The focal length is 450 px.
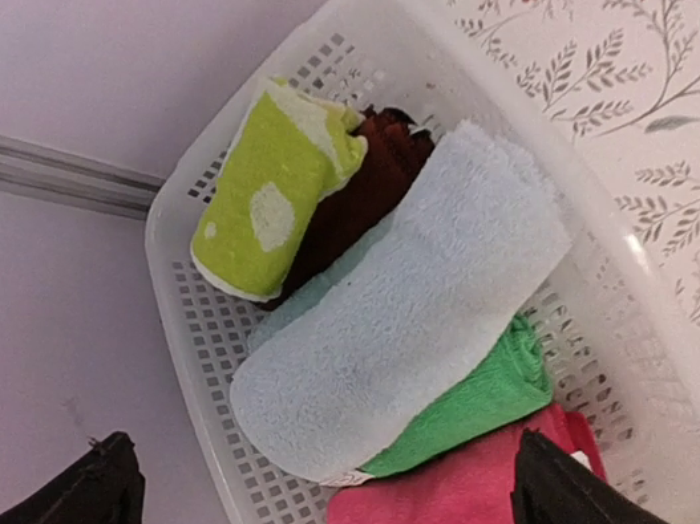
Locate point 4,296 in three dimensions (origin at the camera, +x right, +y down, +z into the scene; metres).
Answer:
(-0.228, 0.027, 0.239)

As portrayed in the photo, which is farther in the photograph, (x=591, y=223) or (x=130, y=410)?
(x=130, y=410)

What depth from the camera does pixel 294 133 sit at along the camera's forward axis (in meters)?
0.234

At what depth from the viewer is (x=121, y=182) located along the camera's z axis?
0.360 metres

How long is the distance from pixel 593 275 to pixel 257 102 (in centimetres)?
19.7

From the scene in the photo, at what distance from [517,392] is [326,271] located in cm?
14.3

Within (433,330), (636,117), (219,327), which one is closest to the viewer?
(433,330)

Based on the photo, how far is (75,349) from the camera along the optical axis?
264 millimetres

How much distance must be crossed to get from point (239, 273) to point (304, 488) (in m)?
0.150

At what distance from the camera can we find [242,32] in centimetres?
30.5

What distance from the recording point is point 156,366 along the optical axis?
1.013ft

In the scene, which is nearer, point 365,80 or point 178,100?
point 365,80

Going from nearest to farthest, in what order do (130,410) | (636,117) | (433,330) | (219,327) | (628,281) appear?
1. (628,281)
2. (433,330)
3. (636,117)
4. (130,410)
5. (219,327)

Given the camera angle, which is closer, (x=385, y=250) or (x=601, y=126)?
(x=385, y=250)

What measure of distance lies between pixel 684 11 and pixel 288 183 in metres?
0.286

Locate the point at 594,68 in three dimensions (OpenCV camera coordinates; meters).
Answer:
(0.163, -0.124, 0.249)

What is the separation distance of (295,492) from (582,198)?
24.4 centimetres

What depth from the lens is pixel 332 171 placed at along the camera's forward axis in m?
0.251

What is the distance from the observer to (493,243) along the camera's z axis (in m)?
0.167

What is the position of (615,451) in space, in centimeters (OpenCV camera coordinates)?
(15.6, 11.2, 21.9)

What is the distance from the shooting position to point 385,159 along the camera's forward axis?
0.260 meters

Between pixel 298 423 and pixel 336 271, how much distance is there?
10.9cm

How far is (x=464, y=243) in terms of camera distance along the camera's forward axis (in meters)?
0.172
